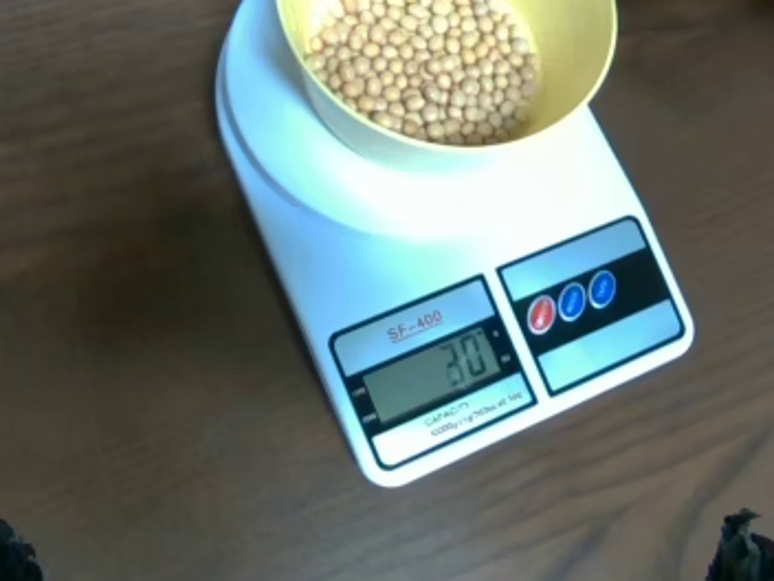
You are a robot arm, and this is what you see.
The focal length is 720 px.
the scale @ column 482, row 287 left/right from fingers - 4.1 centimetres to the right
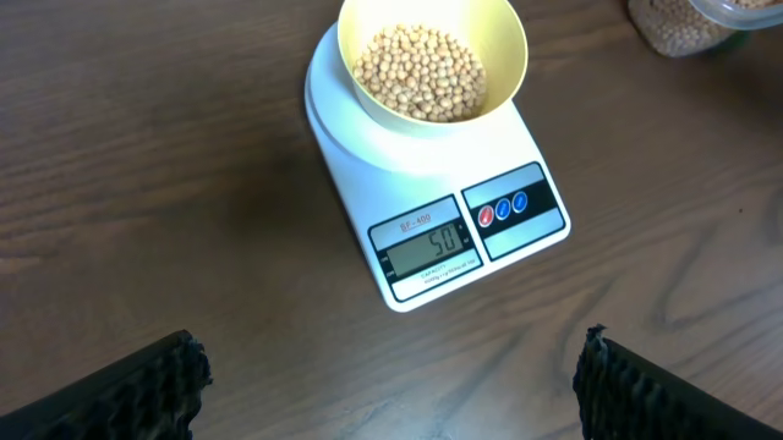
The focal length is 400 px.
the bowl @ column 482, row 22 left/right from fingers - 6.1 centimetres to the right
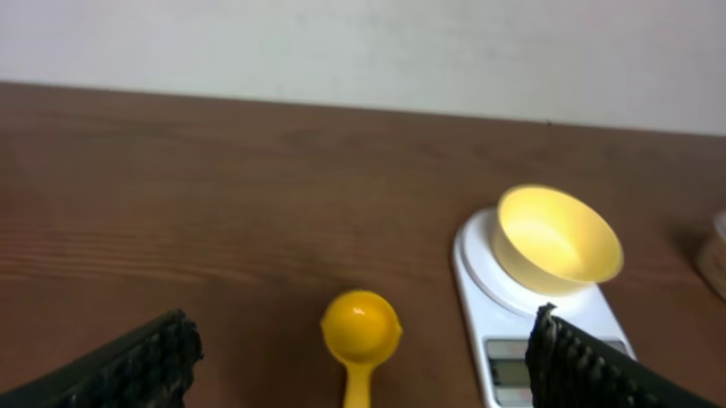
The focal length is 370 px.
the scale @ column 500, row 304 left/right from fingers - 13.0 centimetres to the right
